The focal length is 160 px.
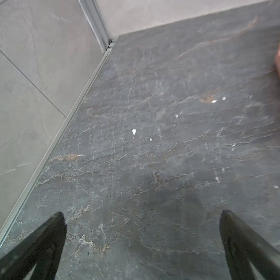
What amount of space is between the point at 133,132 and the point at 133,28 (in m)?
0.38

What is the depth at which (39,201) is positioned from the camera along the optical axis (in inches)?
9.58

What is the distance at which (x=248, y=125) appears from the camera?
0.20 meters

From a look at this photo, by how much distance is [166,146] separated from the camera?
0.723ft

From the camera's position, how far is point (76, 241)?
0.20 metres

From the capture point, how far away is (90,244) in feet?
0.61

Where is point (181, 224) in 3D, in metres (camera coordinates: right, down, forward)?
(0.043, 0.082, 0.167)

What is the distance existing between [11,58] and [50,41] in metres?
0.10

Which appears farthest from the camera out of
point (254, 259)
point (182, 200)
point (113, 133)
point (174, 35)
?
point (174, 35)

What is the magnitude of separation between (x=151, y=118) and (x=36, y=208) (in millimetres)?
216

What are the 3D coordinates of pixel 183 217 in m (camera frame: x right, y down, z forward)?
(0.047, 0.077, 0.169)

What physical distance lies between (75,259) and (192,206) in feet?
0.47

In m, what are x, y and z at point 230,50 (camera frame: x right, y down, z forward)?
(0.163, -0.152, 0.274)

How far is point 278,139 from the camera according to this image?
0.17 m

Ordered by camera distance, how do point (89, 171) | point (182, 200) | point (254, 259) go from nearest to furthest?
point (254, 259), point (182, 200), point (89, 171)

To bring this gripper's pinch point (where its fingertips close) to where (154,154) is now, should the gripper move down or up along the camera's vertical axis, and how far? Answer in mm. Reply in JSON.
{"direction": "up", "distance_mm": 28}

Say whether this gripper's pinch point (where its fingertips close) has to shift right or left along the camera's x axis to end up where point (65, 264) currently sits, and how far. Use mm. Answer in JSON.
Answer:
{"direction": "left", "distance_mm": 87}

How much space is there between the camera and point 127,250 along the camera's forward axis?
0.563 ft

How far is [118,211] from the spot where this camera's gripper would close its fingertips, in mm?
108

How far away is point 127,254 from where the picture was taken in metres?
0.17

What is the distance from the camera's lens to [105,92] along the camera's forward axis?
338 mm

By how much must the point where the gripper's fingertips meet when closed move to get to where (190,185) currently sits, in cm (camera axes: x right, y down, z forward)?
(5.7, 0.2, 8.6)

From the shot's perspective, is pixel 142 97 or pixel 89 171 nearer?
pixel 89 171

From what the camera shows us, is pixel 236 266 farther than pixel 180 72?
No

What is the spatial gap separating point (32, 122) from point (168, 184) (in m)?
0.32

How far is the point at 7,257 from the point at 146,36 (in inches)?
18.25

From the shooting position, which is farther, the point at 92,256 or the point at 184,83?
the point at 184,83
